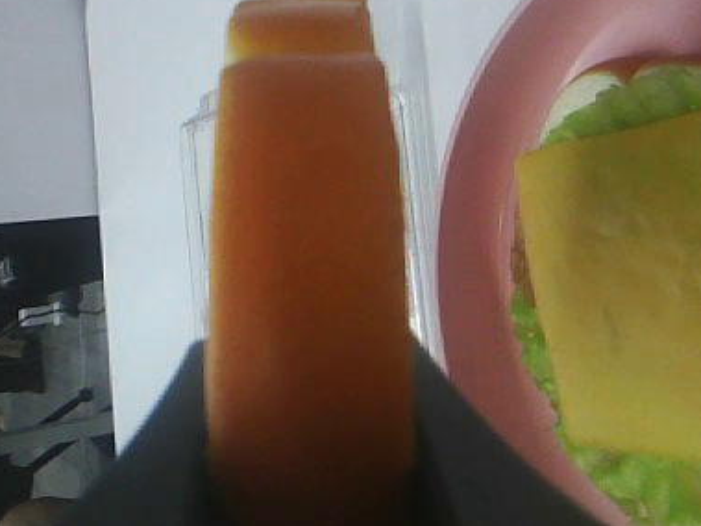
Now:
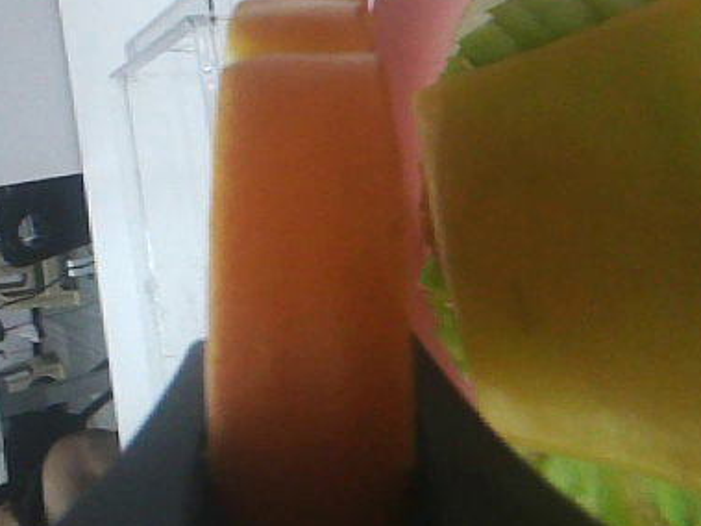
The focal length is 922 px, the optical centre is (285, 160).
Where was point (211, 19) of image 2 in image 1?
hidden
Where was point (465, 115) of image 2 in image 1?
[566, 177]
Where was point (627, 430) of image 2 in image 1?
out of view
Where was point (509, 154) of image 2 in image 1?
[608, 209]
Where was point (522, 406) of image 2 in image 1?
[605, 414]
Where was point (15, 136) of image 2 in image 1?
[38, 176]
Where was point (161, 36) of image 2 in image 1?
hidden
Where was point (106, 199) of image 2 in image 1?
[126, 240]
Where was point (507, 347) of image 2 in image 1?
[596, 365]
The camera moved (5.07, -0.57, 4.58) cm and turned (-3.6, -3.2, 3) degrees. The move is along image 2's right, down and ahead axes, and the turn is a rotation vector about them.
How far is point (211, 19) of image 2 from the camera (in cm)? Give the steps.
In image 1: hidden, so can't triangulate
Depth by eye ≈ 29.7 cm
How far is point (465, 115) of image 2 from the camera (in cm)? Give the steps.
In image 1: (566, 177)
Lens distortion: small
Corrected for the turn = (566, 177) rotated by (3.6, 3.2, -3) degrees = (623, 102)
Parallax in x = 623 − 465 = 158 px
Pixels from centre = 623 − 285 = 338 px
Depth = (focal length × move right − pixels from centre × move ahead) / parallax = (922 × 5.07 − 338 × 4.58) / 158 = (4674.54 − 1548.04) / 158 = 3126.5 / 158 = 19.8 cm
